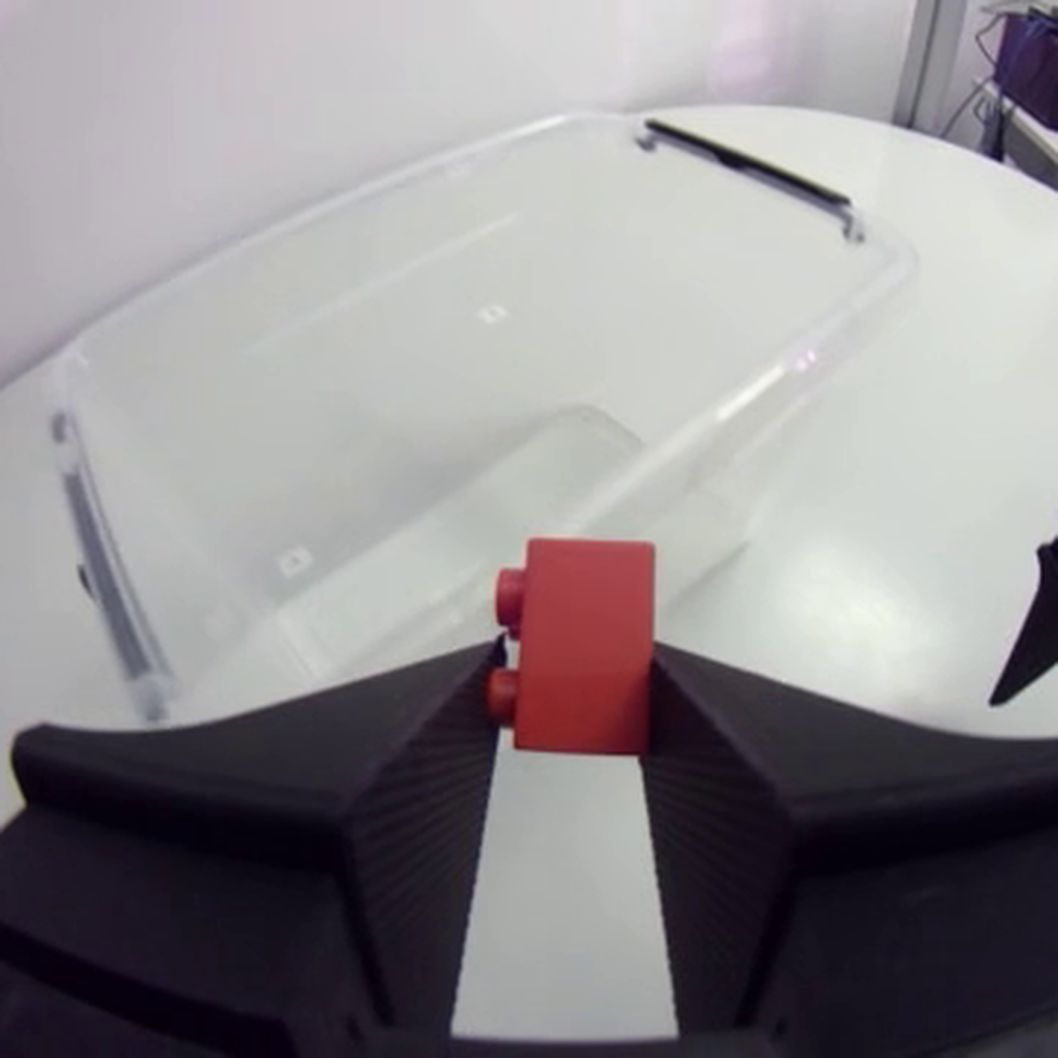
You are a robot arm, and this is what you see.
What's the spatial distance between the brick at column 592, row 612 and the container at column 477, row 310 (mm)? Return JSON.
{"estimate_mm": 239}
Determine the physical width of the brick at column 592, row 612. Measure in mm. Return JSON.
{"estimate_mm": 22}
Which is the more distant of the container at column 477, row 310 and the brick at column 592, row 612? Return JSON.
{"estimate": "container"}
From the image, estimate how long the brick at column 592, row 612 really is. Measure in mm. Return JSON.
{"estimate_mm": 34}
